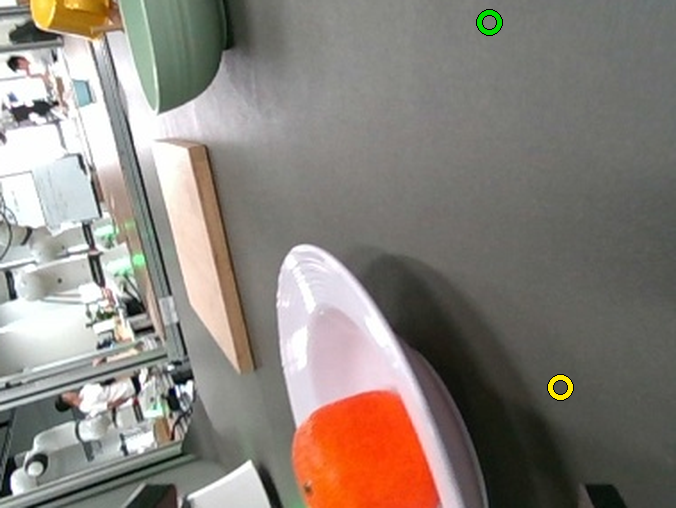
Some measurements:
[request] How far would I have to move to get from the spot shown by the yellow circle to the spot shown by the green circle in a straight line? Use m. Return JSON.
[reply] {"value_m": 0.113}
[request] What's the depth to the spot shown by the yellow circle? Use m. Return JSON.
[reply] {"value_m": 0.208}
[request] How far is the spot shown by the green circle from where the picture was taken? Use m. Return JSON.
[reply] {"value_m": 0.200}
